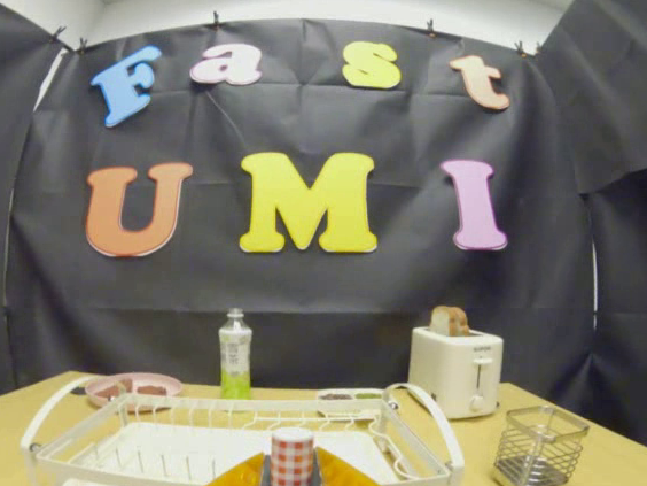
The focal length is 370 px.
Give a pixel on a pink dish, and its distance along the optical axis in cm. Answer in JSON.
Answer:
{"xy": [142, 383], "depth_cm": 67.5}

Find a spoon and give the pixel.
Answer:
[293, 483]

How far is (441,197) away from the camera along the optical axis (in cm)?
98.5

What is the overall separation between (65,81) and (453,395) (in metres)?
1.504

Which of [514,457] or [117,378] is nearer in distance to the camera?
[514,457]

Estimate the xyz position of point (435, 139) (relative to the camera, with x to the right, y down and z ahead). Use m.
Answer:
(0.331, -0.362, 1.026)

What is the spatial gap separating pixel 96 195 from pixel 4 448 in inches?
31.29

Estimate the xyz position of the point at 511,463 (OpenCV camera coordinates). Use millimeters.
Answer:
(228, 272, 310)

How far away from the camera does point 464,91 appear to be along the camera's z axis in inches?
42.40

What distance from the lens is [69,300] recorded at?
0.795m

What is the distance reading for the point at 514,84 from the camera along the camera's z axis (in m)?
1.087

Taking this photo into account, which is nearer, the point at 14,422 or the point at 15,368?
the point at 14,422

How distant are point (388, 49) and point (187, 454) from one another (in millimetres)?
1371

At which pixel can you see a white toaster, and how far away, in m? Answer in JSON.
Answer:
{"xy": [457, 368], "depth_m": 0.563}

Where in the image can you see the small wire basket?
(538, 453)

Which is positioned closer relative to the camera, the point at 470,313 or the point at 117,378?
the point at 117,378

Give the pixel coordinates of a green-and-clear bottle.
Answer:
(236, 354)

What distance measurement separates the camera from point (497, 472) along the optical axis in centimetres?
31.4

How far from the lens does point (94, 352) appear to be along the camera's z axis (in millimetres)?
781

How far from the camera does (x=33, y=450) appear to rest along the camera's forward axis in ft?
0.654

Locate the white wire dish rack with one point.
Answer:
[52,460]

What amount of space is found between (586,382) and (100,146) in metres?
1.684

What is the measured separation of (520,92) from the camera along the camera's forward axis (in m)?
1.078
